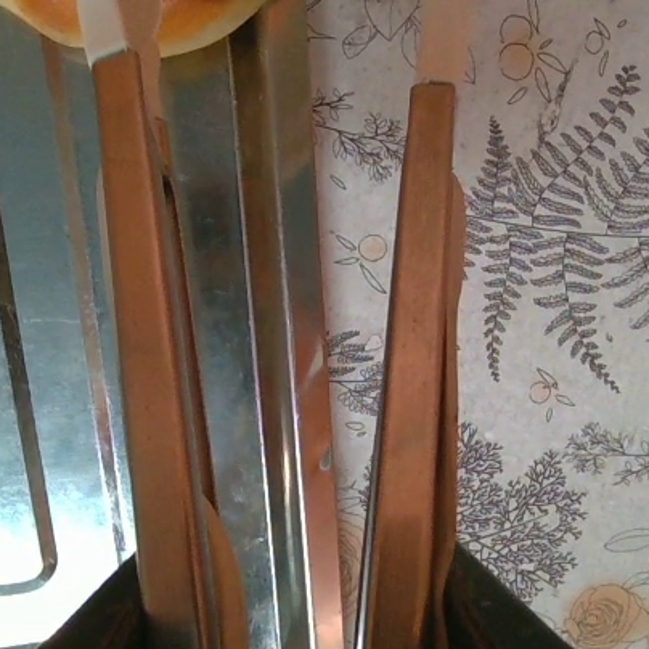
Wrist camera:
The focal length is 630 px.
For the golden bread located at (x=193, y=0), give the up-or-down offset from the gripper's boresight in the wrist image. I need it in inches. Up: 3.1 inches.
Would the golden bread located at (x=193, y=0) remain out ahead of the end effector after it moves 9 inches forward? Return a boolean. False
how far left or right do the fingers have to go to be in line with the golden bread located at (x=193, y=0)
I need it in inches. Left: 0.9 inches.
